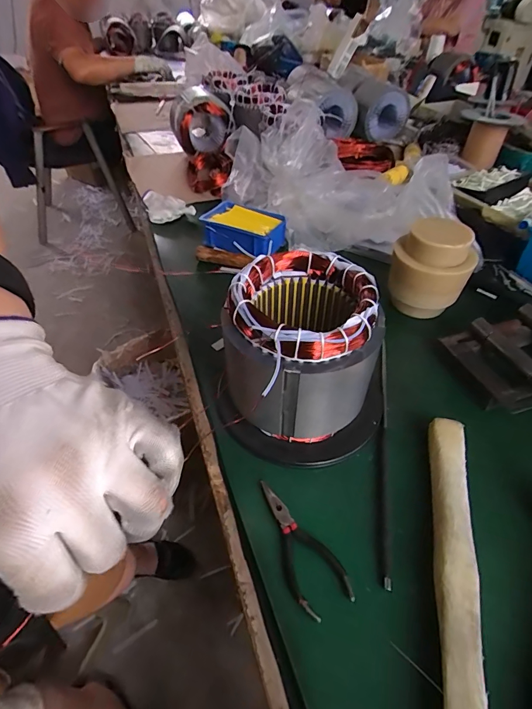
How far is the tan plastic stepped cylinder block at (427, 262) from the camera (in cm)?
57.4
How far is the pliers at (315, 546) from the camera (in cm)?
35.7
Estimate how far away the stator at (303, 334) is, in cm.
39.7
